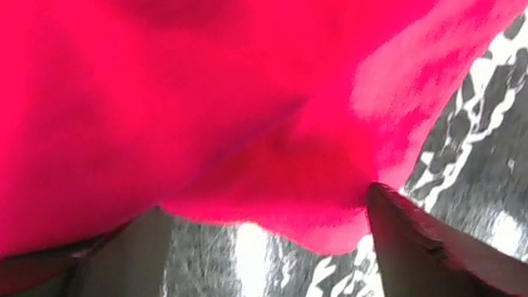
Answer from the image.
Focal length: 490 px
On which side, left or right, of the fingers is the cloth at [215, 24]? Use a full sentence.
For alignment with the cloth at [215, 24], the direction of travel is left.

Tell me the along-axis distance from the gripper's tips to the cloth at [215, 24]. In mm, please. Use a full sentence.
In the gripper's forward direction, the gap from the tips to the cloth at [215, 24] measures 13 millimeters.

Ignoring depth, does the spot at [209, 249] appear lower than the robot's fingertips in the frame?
Yes.

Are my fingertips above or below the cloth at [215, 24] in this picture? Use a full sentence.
In the picture, the fingertips are below the cloth at [215, 24].

